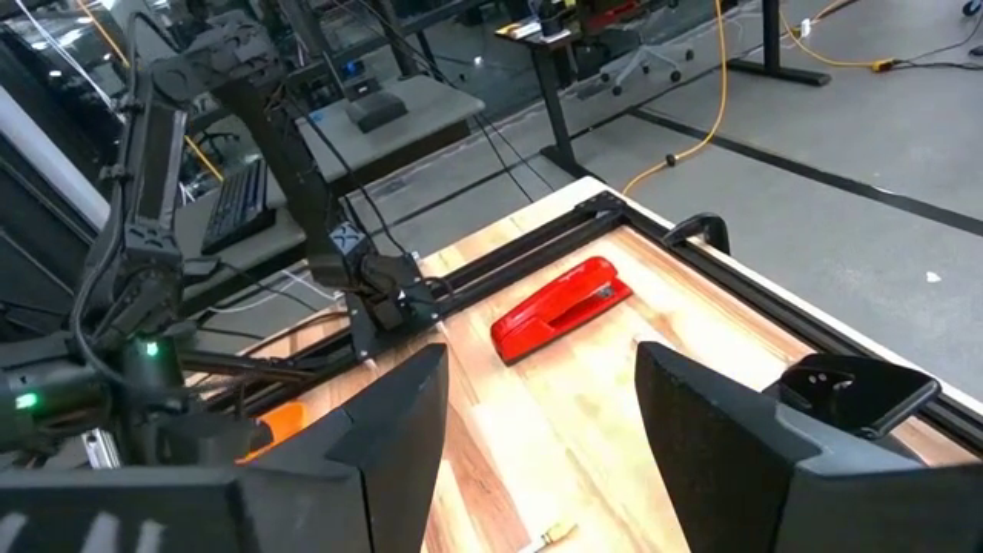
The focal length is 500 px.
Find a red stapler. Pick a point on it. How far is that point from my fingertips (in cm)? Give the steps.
Where the fingertips would meet: pixel (549, 360), depth ~ 10.9 cm
Red stapler: pixel (585, 292), depth ~ 58.7 cm
Ahead = object depth - fingertip depth = 58.7 - 10.9 = 47.8 cm
Right of the fingertips ~ 8.9 cm
Down from the fingertips ~ 0.1 cm
Straight-line distance = sqrt(ahead**2 + right**2 + down**2) = sqrt(47.8**2 + 8.9**2 + 0.1**2) = 48.6 cm
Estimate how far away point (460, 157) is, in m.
3.508
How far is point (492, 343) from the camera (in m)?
0.592
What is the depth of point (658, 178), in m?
2.447
